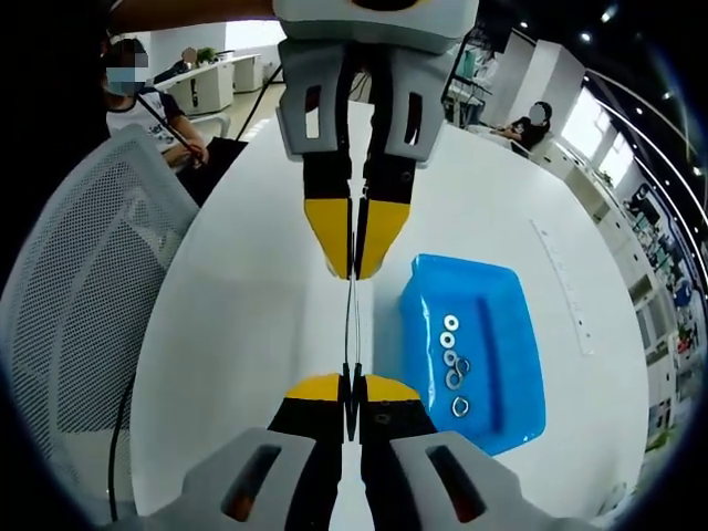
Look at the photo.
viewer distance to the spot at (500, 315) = 21.1 centimeters
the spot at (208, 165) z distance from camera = 63.2 centimeters
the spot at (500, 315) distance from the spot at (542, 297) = 13.7 centimeters
